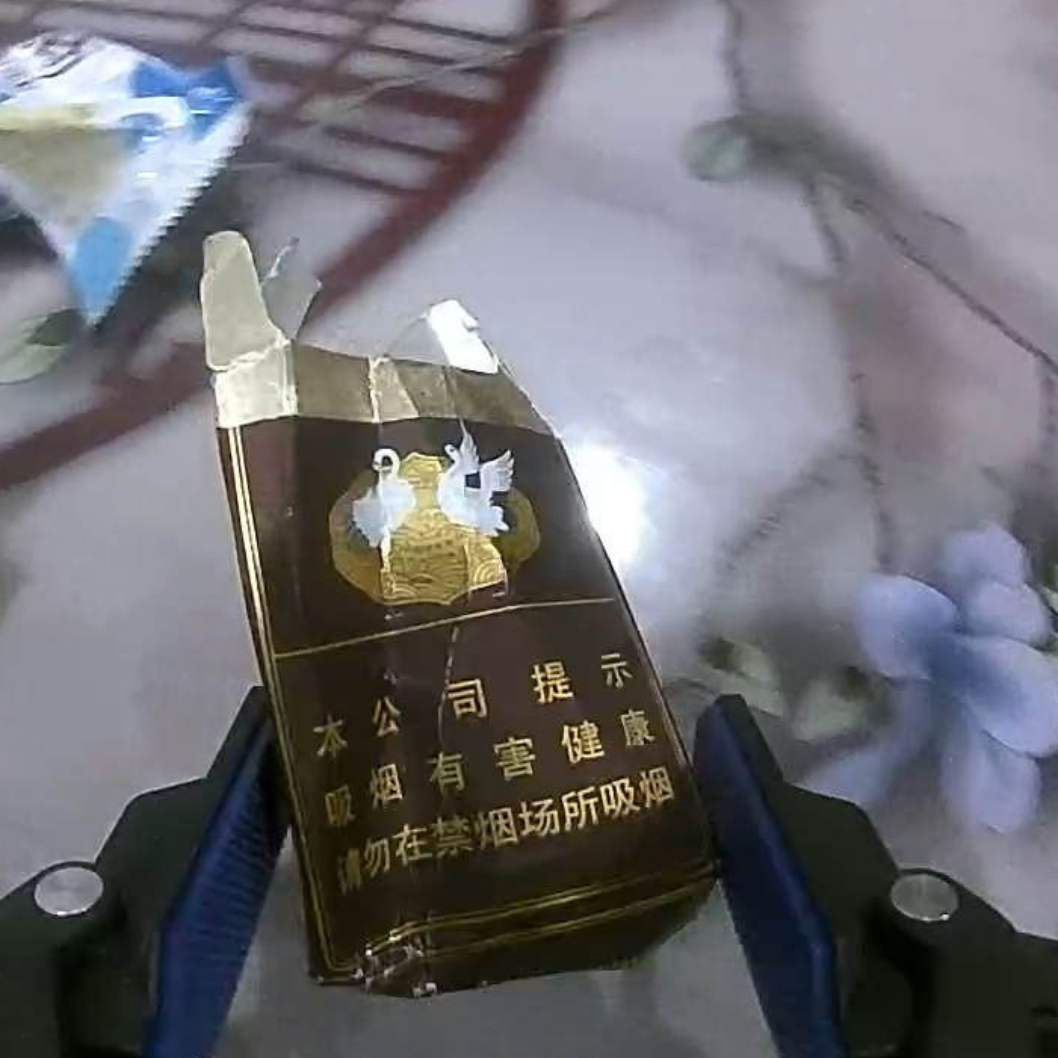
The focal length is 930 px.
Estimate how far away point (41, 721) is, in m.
0.162
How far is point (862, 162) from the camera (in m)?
0.239
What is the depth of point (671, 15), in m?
0.273
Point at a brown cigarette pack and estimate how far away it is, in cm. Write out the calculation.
Location: (479, 665)
Edge pixels: (250, 635), (613, 569)
Apparent size = sqrt((613 - 250)^2 + (635 - 569)^2) = 369 px
Real size: about 4.5 cm
Depth = focal length * real size / apparent size = 930 * 4.5 / 369 = 11.3 cm
